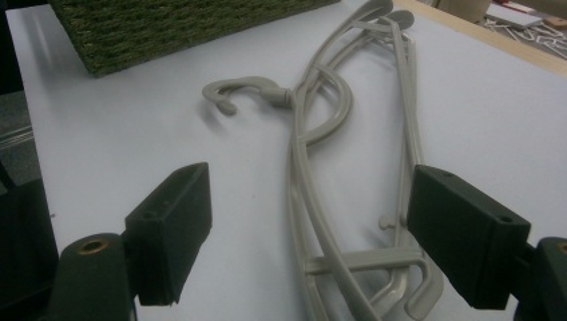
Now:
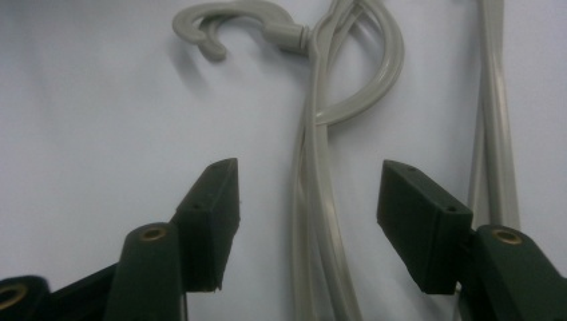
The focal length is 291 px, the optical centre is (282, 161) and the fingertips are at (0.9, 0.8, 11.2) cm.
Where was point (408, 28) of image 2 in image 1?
[357, 87]
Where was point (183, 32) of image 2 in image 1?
[210, 96]
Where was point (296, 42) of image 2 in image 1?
[282, 98]
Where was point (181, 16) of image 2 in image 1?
[207, 87]
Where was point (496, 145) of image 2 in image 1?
[414, 156]
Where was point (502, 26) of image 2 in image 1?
[417, 84]
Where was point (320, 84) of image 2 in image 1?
[299, 122]
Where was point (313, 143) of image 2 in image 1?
[298, 155]
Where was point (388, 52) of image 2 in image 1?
[342, 99]
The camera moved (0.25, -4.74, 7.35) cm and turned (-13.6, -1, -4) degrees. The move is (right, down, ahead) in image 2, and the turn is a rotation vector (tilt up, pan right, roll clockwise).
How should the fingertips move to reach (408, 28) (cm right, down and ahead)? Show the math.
Same point in image 1: (357, 87)
Lens distortion: small
With the camera's turn undone = (357, 87) rotated by (13.6, 1, 4) degrees = (378, 13)
Disparity in x = 378 − 408 = -30 px
Pixels from centre = 378 − 282 = 96 px
Depth = (focal length × move right − pixels from centre × move ahead) / disparity = (291 × 0.25 − 96 × 7.35) / (-30) = (72.75 − 705.6) / (-30) = -632.85 / (-30) = 21.1 cm
Right of the camera = (x − centre x) × depth / focal length = (408 − 282) × 21.1 / 291 = 9.1 cm
Down from the camera = (y − centre y) × depth / focal length = (28 − 161) × 21.1 / 291 = -9.6 cm
From the fingertips = (right, down, depth) − fingertips = (9.1, -9.6, 21.1) − (0.9, 0.8, 11.2) = (8.2, -10.4, 9.9) cm
Between the fingers? no
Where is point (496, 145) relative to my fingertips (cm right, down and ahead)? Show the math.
Same point in image 1: (414, 156)
Lens distortion: small
With the camera's turn undone = (414, 156) rotated by (13.6, 1, 4) degrees = (427, 95)
Disparity in x = 427 − 496 = -69 px
Pixels from centre = 427 − 282 = 145 px
Depth = (focal length × move right − pixels from centre × move ahead) / disparity = (291 × 0.25 − 145 × 7.35) / (-69) = (72.75 − 1065.75) / (-69) = -993 / (-69) = 14.4 cm
Right of the camera = (x − centre x) × depth / focal length = (496 − 282) × 14.4 / 291 = 10.6 cm
Down from the camera = (y − centre y) × depth / focal length = (145 − 161) × 14.4 / 291 = -0.8 cm
From the fingertips = (right, down, depth) − fingertips = (10.6, -0.8, 14.4) − (0.9, 0.8, 11.2) = (9.7, -1.6, 3.2) cm
Between the fingers? no
